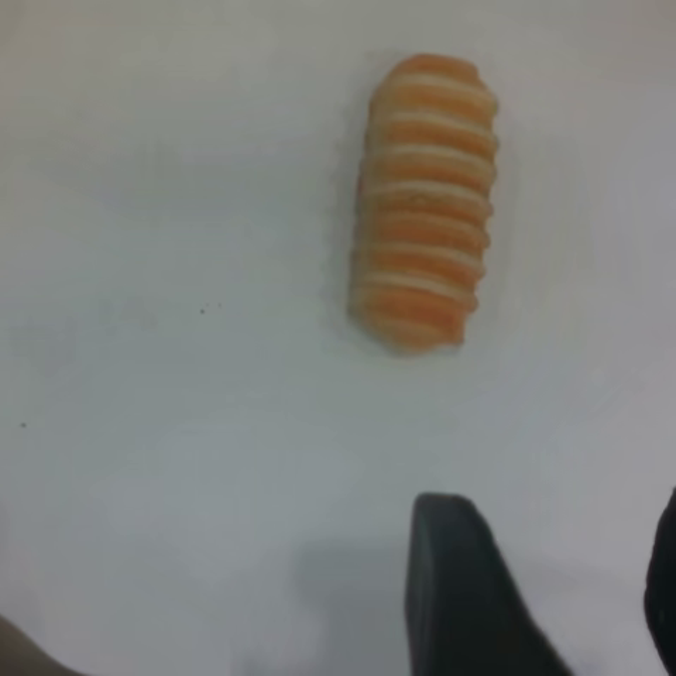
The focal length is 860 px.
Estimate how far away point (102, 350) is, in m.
0.419
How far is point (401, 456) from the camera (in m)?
0.404
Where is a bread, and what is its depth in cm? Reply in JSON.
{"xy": [428, 167], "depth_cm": 39.3}
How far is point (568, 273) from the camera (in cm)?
42.3
